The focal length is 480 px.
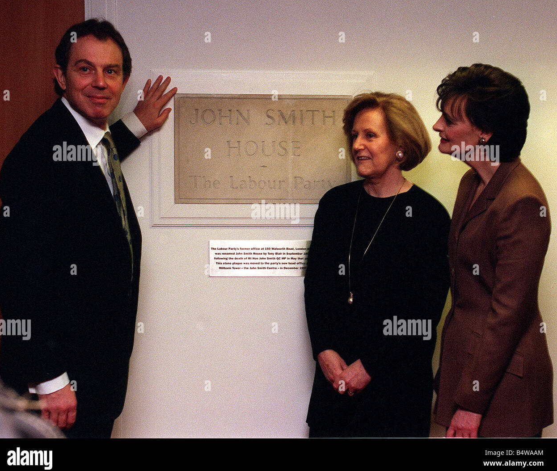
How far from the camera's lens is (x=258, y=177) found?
2.46 metres

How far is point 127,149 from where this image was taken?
91.6 inches

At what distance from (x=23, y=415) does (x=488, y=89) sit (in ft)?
5.94

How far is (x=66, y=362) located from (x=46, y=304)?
0.26 m

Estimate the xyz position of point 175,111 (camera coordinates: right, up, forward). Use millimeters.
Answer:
(-522, 633, 2421)

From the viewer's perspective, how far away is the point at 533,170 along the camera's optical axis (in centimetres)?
254

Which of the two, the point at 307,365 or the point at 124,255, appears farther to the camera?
the point at 307,365

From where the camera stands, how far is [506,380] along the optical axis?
1754mm

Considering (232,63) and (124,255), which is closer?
(124,255)

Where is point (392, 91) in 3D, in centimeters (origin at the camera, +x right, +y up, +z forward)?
(59, 74, 247)

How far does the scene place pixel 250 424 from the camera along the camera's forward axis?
8.04 ft

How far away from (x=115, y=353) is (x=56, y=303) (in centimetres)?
31

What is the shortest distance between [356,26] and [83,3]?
4.49 ft

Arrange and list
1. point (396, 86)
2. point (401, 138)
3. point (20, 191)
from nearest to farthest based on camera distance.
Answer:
point (20, 191)
point (401, 138)
point (396, 86)

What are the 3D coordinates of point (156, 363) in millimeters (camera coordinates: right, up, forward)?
(-621, -651, 2435)

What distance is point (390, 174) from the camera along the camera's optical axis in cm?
213

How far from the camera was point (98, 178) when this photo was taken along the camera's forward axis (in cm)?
185

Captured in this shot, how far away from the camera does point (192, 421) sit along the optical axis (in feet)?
8.00

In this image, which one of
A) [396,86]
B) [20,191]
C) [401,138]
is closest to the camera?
[20,191]

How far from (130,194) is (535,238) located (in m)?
1.83

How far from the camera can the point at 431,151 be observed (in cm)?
251

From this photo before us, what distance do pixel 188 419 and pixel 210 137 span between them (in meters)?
1.44
